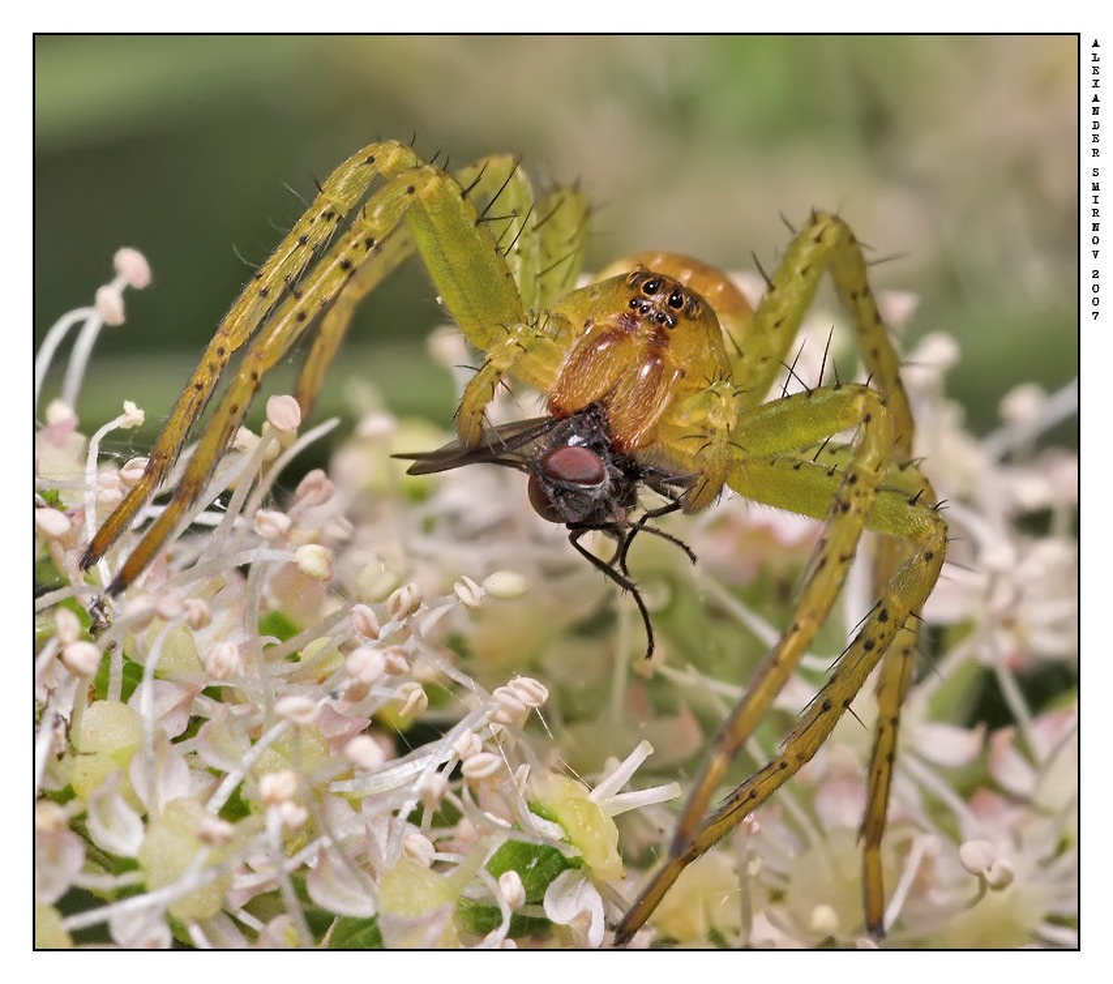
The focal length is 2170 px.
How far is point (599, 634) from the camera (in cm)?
3.9
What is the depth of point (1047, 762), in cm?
3.8
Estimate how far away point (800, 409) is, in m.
0.04
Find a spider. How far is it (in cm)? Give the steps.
Position in the image: (630, 415)
Opposite edges: (291, 232), (917, 604)
Size in the image = sqrt((917 - 291)^2 + (604 - 232)^2) = 728 px
Real size ≈ 1.2 cm
Depth = focal length * real size / size in the image = 2170 * 1.2 / 728 = 3.6 cm
